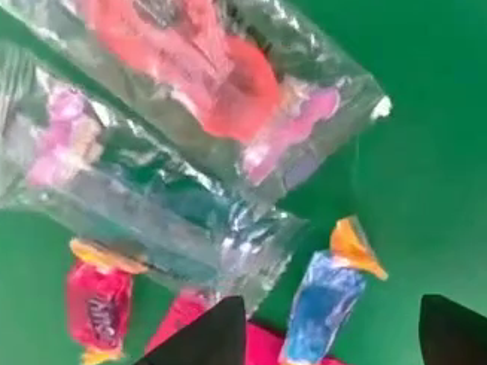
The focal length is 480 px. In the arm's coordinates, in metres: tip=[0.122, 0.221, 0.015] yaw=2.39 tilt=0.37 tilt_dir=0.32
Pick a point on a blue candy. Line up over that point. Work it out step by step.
Blue candy: pixel (322, 306)
Going straight down, the gripper lands at: (350, 263)
Gap right in the image ~ -0.006 m
Gap up in the image ~ -0.014 m
Image right, in the arm's axes = (cos(yaw), sin(yaw)) = (cos(2.39), sin(2.39)) = (-0.731, 0.683)
Image up, in the arm's axes = (-sin(yaw), cos(yaw)) = (-0.683, -0.731)
Move = gap right * image right + gap up * image up = -0.006 * (-0.731, 0.683) + (-0.014) * (-0.683, -0.731) = (0.014, 0.006) m
Goal = tip + move = (0.122, 0.221) + (0.014, 0.006) = (0.136, 0.227) m
Length of the move = sqrt(0.014**2 + 0.006**2) = 0.015 m
Lined up before the move (within 0.02 m)? 0.015 < 0.02, so yes
